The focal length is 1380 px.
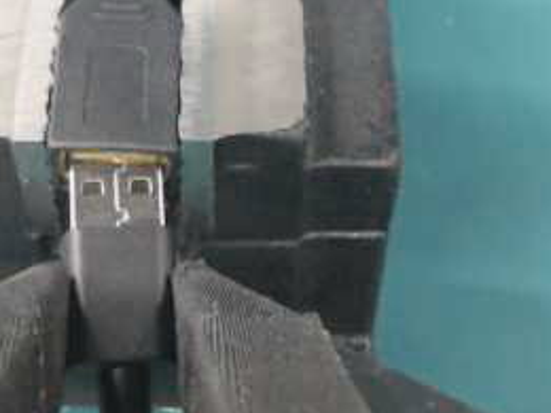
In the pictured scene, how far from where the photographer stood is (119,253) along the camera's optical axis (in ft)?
0.545

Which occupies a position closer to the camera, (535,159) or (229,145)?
(229,145)

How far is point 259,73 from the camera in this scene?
19.1 cm

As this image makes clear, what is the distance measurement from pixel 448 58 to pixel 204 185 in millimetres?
91

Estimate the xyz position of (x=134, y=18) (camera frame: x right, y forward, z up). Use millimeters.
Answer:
(-19, 191, 26)

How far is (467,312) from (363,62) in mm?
54

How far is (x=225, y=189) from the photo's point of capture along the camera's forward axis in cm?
19.2

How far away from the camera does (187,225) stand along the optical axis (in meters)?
0.197

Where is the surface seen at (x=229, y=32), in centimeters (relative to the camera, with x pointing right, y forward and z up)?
(-0.6, 19.5, 2.4)

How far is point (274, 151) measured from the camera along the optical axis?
0.188m

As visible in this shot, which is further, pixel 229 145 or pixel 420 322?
pixel 420 322

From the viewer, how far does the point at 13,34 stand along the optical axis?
0.188m

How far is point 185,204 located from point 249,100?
1.7 centimetres

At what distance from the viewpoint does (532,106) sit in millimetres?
263

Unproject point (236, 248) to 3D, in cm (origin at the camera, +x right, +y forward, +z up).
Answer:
(-0.6, 20.2, -0.6)

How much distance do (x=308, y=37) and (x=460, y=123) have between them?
0.206ft

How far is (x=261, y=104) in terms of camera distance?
0.188 metres

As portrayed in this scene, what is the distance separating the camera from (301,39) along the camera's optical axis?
196 mm

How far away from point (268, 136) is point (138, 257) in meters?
0.029

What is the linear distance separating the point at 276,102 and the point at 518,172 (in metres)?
0.079
